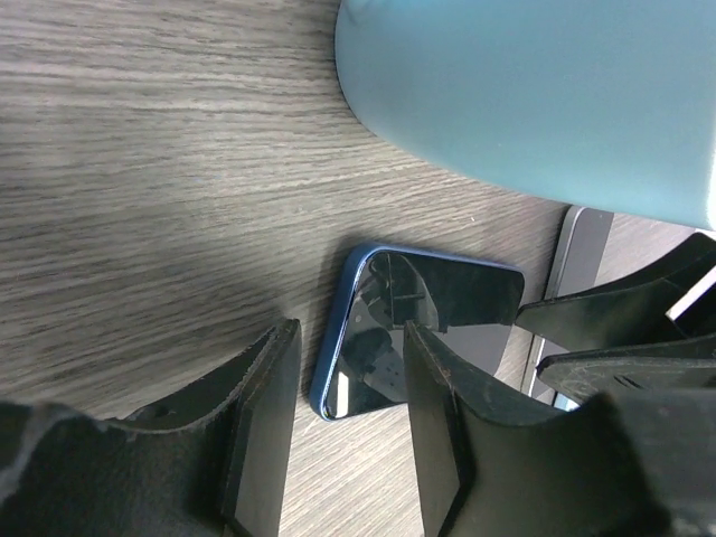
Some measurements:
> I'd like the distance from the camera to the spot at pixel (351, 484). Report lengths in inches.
8
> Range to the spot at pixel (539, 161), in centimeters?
10
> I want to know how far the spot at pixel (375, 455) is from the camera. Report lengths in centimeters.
21
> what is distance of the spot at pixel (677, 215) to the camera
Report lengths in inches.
4
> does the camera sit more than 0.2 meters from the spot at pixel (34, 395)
no
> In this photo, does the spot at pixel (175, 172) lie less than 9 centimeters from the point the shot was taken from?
no
